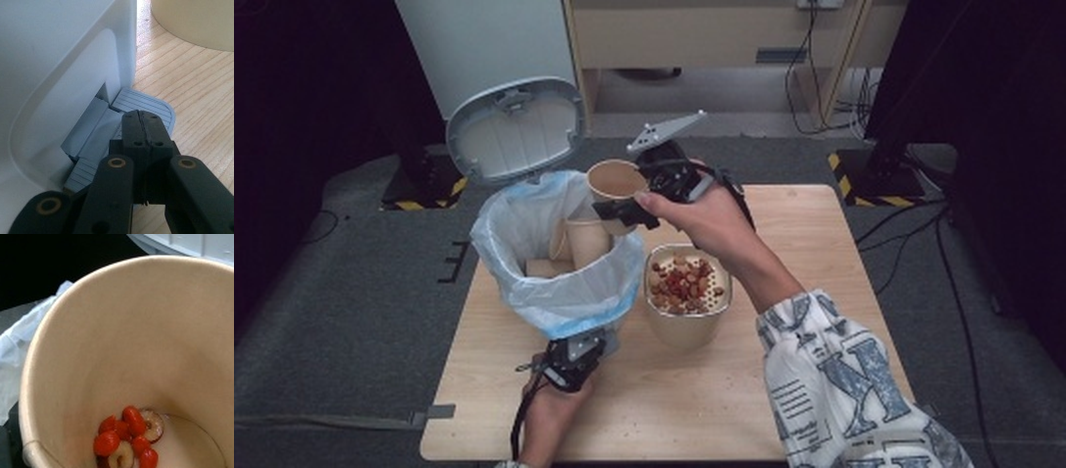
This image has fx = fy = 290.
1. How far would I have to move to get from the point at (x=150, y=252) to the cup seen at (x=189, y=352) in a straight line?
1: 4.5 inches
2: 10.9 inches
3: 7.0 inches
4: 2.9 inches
3
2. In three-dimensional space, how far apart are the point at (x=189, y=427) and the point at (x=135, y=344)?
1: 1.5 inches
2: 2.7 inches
2
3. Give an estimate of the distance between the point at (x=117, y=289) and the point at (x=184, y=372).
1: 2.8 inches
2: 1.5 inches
1
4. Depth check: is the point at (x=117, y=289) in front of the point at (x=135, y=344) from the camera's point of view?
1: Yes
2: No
1
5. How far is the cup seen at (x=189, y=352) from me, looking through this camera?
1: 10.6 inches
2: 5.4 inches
2
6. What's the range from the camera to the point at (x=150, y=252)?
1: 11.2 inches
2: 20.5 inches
1
